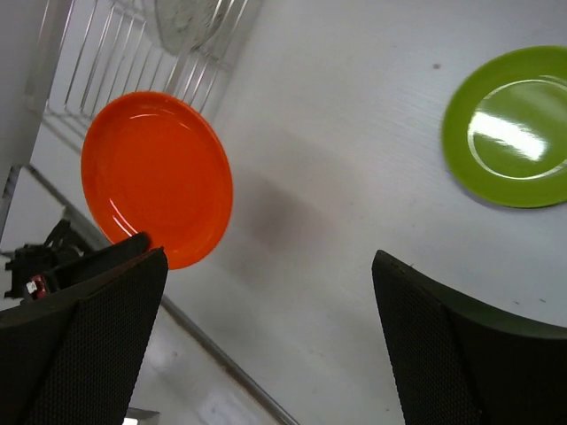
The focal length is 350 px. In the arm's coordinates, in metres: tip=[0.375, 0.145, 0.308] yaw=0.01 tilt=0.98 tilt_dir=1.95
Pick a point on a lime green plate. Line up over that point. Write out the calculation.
Lime green plate: at (505, 124)
Where the gripper would land: (397, 233)
Offset right in the image ≈ 0.108 m
Offset up in the image ≈ 0.116 m
Image right, in the arm's axes = (cos(yaw), sin(yaw)) = (cos(0.01), sin(0.01)) = (1.000, 0.010)
Image up, in the arm's axes = (-sin(yaw), cos(yaw)) = (-0.010, 1.000)
Move = offset right × image right + offset up × image up = 0.108 × (1.000, 0.010) + 0.116 × (-0.010, 1.000) = (0.107, 0.117) m
New position = tip + move = (0.375, 0.145) + (0.107, 0.117) = (0.482, 0.262) m
Length of the move = √(0.107² + 0.117²) = 0.159 m
Lined up before moving (within 0.02 m)? 0.159 ≥ 0.02, so no
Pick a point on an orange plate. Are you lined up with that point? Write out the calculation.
Orange plate: at (156, 172)
Where the gripper would land: (397, 233)
Offset right in the image ≈ -0.174 m
Offset up in the image ≈ 0.057 m
Image right, in the arm's axes = (cos(yaw), sin(yaw)) = (cos(0.01), sin(0.01)) = (1.000, 0.010)
Image up, in the arm's axes = (-sin(yaw), cos(yaw)) = (-0.010, 1.000)
Move = offset right × image right + offset up × image up = -0.174 × (1.000, 0.010) + 0.057 × (-0.010, 1.000) = (-0.175, 0.055) m
New position = tip + move = (0.375, 0.145) + (-0.175, 0.055) = (0.200, 0.200) m
Length of the move = √((-0.175)² + 0.055²) = 0.183 m
Lined up (within 0.02 m)? 0.183 ≥ 0.02, so no
